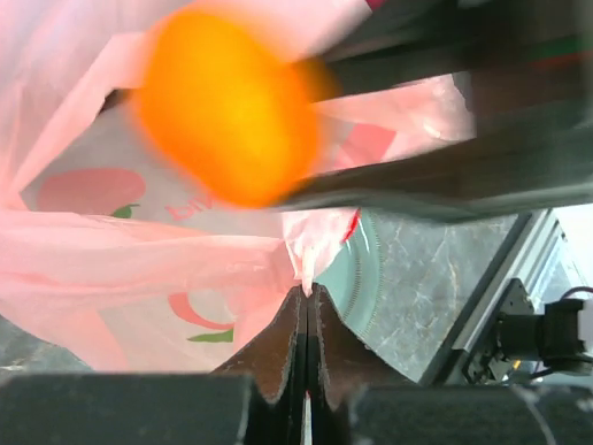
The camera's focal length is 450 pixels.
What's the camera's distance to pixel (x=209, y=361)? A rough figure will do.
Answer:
360 mm
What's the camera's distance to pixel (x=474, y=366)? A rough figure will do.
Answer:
569 mm
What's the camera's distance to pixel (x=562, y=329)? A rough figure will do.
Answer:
524 mm
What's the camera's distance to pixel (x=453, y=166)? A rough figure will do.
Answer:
134 mm
